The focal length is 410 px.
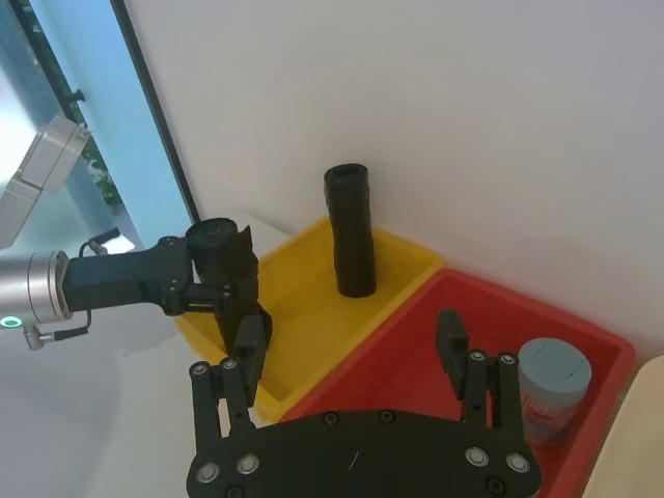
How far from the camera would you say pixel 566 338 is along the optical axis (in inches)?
13.69

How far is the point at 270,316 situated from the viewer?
1.484 ft

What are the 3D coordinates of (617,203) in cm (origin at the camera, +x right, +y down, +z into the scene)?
(20.7, -3.3, 29.4)

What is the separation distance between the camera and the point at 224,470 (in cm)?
10.2

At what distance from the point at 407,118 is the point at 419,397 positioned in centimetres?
26.6

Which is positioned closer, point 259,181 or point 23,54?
point 259,181

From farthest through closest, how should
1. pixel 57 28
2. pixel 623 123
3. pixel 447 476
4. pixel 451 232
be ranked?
pixel 57 28 → pixel 451 232 → pixel 623 123 → pixel 447 476

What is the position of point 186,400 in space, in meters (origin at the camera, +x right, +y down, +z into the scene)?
(-0.150, 0.154, 0.411)

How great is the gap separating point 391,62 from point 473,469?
1.149ft

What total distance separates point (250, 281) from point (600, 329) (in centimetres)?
30.1

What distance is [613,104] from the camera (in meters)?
0.264

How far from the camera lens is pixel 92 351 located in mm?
489

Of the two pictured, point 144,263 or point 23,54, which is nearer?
point 144,263

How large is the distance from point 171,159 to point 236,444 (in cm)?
81.7

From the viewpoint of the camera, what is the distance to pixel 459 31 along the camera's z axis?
1.020ft

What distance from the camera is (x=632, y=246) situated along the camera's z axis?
0.302m

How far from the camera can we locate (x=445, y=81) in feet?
1.117

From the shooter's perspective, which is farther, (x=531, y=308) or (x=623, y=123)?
(x=531, y=308)

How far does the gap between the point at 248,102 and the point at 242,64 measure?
1.95 inches

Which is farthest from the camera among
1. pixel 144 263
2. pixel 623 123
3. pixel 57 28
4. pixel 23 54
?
pixel 23 54

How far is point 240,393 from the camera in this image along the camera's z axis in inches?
5.47

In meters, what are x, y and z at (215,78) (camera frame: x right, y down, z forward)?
(-0.172, -0.246, 0.585)

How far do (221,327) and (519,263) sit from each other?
29.4cm
